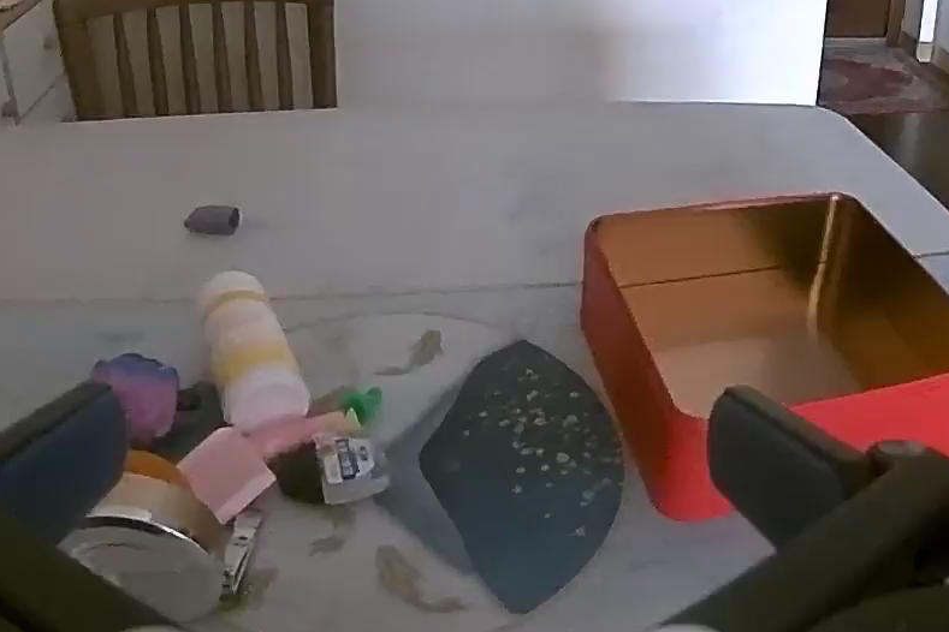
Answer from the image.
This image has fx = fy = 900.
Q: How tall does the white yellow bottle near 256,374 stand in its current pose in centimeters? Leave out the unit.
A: 4.3
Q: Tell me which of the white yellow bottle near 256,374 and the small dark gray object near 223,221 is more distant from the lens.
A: small dark gray object
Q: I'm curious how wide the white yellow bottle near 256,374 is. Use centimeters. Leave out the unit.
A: 4.0
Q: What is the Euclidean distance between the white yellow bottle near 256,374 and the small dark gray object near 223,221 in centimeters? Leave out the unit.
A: 22.4
